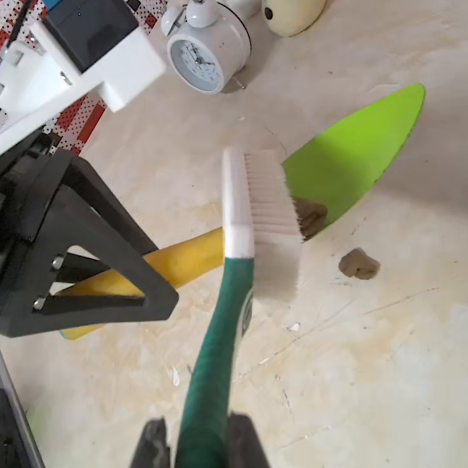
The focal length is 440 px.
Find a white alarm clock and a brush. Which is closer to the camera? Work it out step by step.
White alarm clock: at (209, 39), depth: about 43.5 cm
Brush: at (261, 221), depth: about 16.2 cm
Comparison: 16.2 < 43.5
Answer: brush
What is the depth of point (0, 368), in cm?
57.9
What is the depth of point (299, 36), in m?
0.46
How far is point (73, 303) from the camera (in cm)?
20.8
